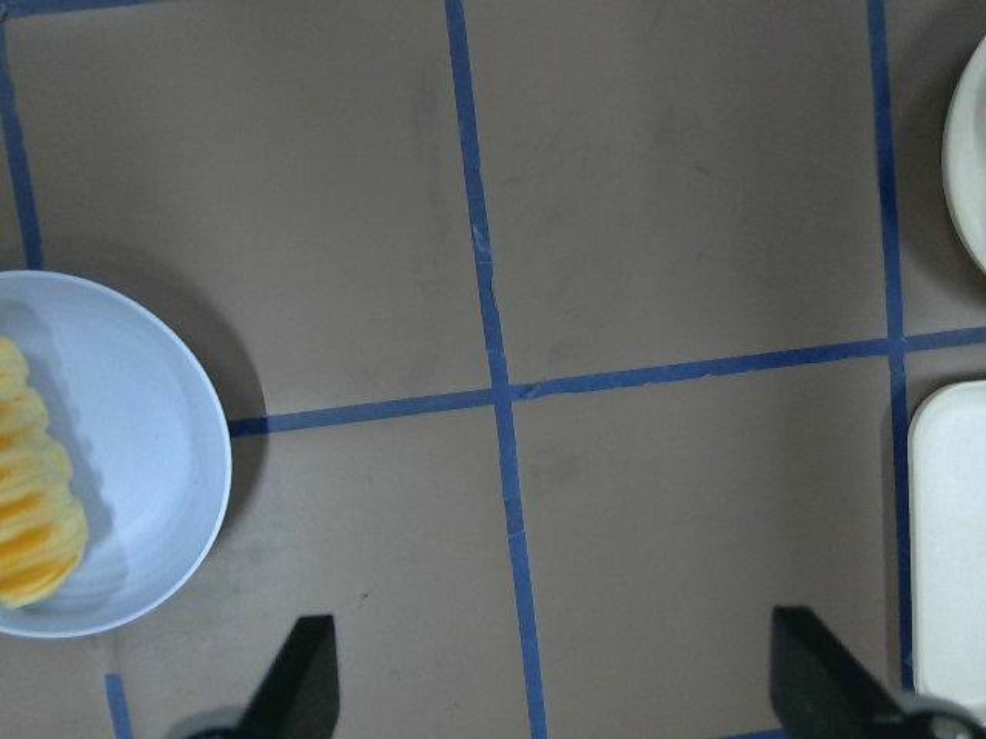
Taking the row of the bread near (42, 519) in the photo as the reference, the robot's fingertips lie below it.
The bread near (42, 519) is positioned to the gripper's left.
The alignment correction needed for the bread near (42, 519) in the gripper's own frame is 25.1 centimeters left and 4.5 centimeters down.
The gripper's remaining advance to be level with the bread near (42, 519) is 21.0 centimeters.
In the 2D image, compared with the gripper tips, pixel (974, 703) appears lower.
